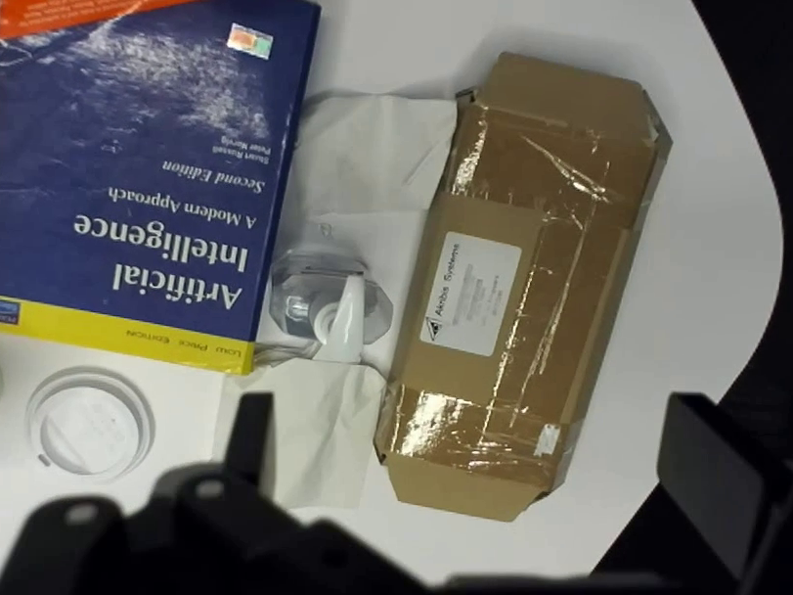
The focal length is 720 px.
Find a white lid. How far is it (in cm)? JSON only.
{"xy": [89, 424], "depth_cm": 51.8}
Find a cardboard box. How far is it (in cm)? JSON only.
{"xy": [522, 288], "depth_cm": 48.4}
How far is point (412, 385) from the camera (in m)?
0.505
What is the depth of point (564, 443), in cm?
51.2
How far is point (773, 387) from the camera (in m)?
1.521
